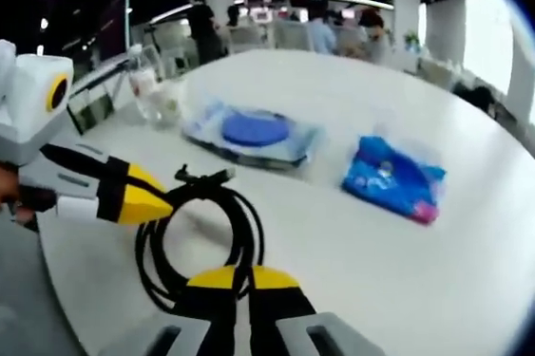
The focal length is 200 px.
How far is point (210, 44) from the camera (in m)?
2.718
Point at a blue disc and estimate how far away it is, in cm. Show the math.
Position in the image: (259, 127)
Edge pixels: (221, 129), (289, 129)
Size in pixels = 289 - 221 = 68 px
Actual size ≈ 10.3 cm
Depth = focal length · actual size / size in pixels = 200 · 10.3 / 68 = 30.3 cm
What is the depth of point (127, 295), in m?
0.147
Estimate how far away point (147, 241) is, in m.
0.186
